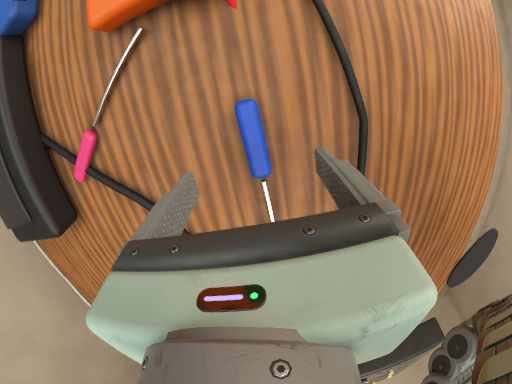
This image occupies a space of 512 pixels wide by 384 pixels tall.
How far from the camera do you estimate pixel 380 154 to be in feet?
0.921

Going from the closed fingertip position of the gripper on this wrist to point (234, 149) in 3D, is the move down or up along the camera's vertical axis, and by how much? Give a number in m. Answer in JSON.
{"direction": "up", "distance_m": 0.040}

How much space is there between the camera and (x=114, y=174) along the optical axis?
0.984 feet

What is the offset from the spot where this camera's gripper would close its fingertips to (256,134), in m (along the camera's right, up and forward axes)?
(0.002, 0.053, 0.068)

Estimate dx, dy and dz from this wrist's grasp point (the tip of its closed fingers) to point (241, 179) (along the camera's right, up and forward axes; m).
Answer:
(-0.020, 0.000, 0.120)

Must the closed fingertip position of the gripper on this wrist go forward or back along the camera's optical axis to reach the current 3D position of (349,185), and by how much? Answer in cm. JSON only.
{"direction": "back", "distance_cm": 7.6}

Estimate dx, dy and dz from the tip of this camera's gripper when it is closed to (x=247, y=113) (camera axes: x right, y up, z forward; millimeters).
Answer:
(-9, 77, 55)

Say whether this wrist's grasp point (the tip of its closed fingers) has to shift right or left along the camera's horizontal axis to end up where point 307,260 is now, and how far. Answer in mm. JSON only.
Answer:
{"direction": "right", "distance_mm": 16}

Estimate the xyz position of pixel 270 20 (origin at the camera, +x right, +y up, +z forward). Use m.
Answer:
(0.018, 0.215, 0.197)

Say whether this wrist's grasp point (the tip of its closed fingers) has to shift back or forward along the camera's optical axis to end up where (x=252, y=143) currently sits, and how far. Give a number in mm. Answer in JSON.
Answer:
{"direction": "forward", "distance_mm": 73}

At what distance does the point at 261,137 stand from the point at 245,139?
0.020 meters

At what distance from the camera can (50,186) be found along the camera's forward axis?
26.4 centimetres

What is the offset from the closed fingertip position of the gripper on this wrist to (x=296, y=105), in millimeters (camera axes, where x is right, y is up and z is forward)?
(55, 95, 67)

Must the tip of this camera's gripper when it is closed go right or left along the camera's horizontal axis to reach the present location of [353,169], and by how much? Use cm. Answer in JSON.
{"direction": "right", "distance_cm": 6.4}

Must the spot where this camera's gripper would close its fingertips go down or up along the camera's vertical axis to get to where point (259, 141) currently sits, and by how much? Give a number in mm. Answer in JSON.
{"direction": "up", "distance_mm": 45}

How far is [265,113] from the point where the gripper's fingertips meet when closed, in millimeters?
113

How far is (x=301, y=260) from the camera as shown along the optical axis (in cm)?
5.6

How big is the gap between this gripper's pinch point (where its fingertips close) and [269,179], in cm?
12.1

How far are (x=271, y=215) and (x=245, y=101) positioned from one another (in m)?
0.172
